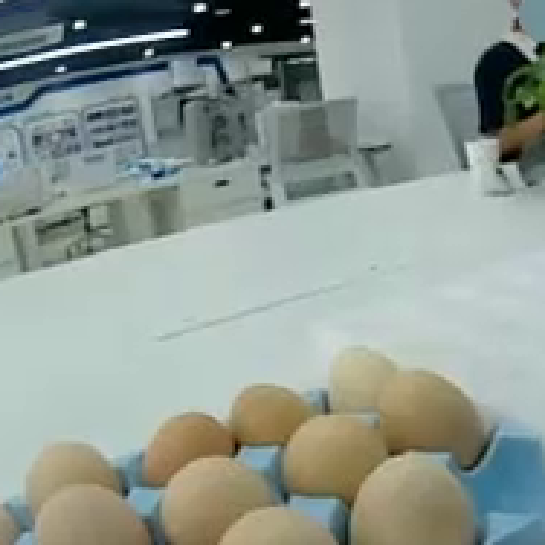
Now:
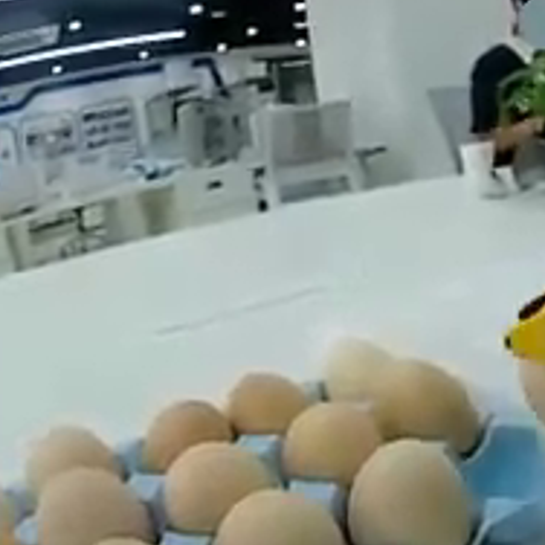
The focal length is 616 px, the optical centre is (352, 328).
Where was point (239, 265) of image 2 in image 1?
[243, 266]
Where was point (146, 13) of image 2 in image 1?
[150, 11]
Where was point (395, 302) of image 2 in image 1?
[400, 305]
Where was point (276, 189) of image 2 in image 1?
[282, 187]
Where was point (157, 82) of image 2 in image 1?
[163, 80]
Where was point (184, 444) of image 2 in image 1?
[184, 458]
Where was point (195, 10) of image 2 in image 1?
[199, 8]
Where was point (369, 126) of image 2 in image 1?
[374, 123]
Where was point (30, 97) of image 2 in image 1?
[35, 96]
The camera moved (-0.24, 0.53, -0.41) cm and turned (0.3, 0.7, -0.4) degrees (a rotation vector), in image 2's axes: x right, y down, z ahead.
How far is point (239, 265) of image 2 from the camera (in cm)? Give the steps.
Match in image 1: (243, 266)
Lens distortion: small
With the camera's turn undone = (243, 266) rotated by (-0.3, -0.7, 0.4) degrees = (236, 268)
Shift in x = 236 - 239 = -3 px, too small to triangulate
Depth by eye: about 73.2 cm
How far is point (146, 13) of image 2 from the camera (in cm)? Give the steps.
Match in image 1: (150, 11)
Lens distortion: too large to triangulate
Depth by eye: about 525.0 cm
